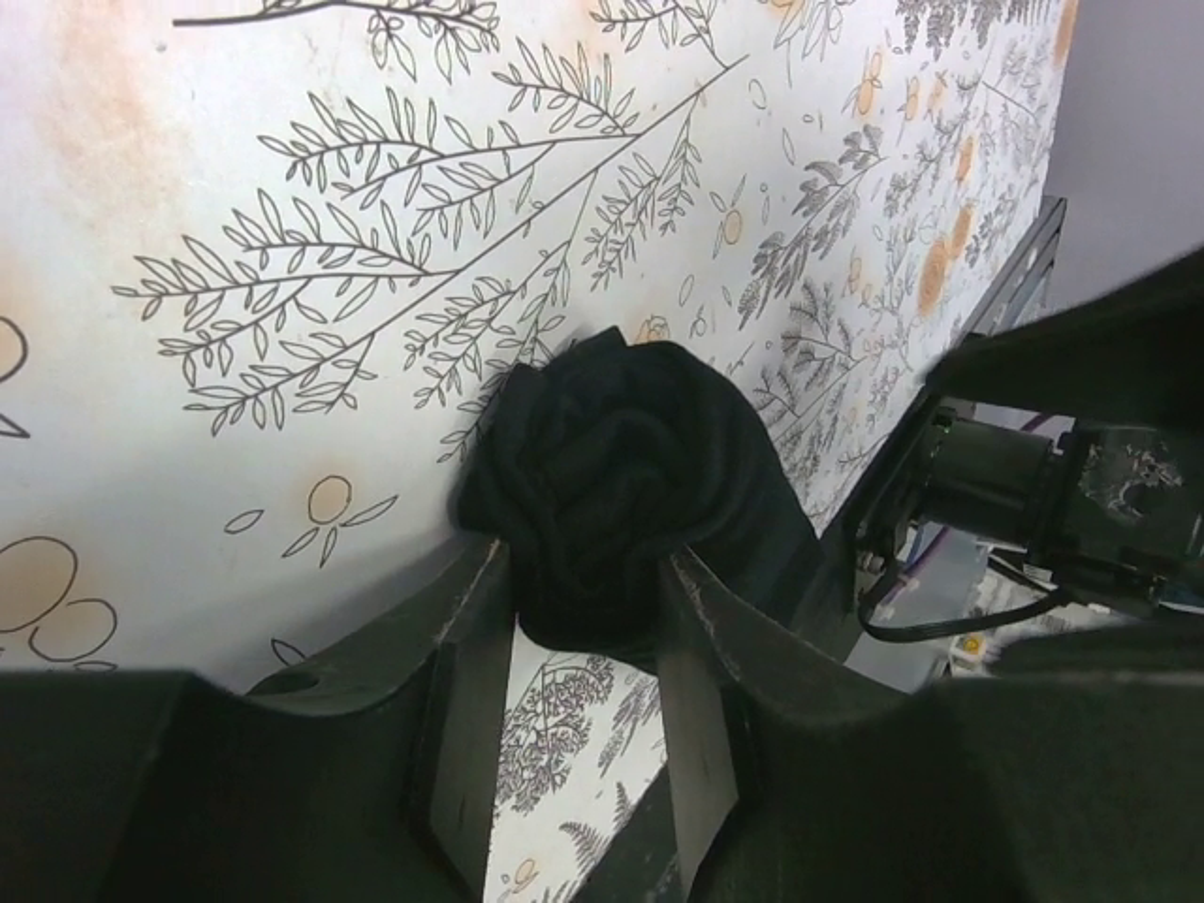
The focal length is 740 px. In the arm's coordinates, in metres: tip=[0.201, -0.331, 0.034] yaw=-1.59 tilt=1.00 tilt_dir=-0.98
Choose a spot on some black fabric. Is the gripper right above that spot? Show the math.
Black fabric: pixel (621, 456)
Going straight down, the gripper lands at: (580, 547)
Offset right in the image ≈ 0.004 m
Offset up in the image ≈ 0.020 m
Image right, in the arm's axes = (cos(yaw), sin(yaw)) = (cos(-1.59), sin(-1.59)) = (-0.019, -1.000)
Image up, in the arm's axes = (-sin(yaw), cos(yaw)) = (1.000, -0.019)
Move = offset right * image right + offset up * image up = 0.004 * (-0.019, -1.000) + 0.020 * (1.000, -0.019) = (0.020, -0.004) m
New position = tip + move = (0.201, -0.331) + (0.020, -0.004) = (0.221, -0.335) m
Length of the move = sqrt(0.020^2 + (-0.004)^2) = 0.02040 m
Lined up (within 0.02 m)? 0.02040 >= 0.02, so no
